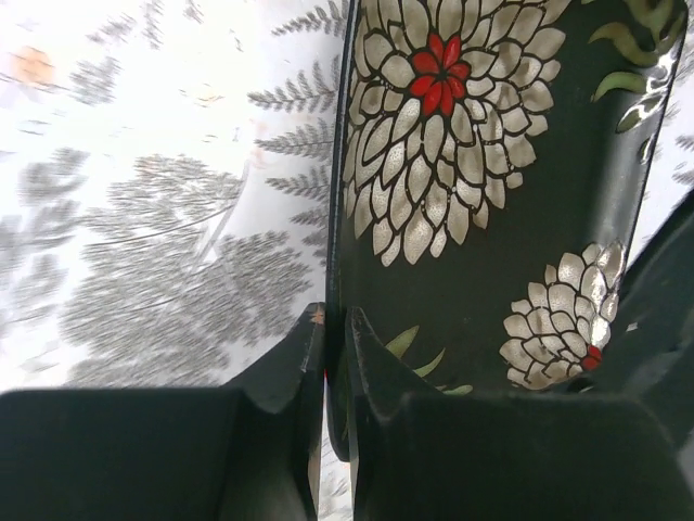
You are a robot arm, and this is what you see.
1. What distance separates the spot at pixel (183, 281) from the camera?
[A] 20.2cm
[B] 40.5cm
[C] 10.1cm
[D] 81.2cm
A
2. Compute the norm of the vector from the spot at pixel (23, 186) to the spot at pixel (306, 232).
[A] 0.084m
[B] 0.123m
B
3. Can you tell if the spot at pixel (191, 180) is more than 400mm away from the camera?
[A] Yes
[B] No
B
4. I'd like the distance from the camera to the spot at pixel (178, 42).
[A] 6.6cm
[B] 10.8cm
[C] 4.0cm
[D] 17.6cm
D
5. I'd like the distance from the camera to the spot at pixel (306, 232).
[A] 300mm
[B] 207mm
B
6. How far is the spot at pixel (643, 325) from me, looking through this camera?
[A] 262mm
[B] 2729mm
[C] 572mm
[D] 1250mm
A
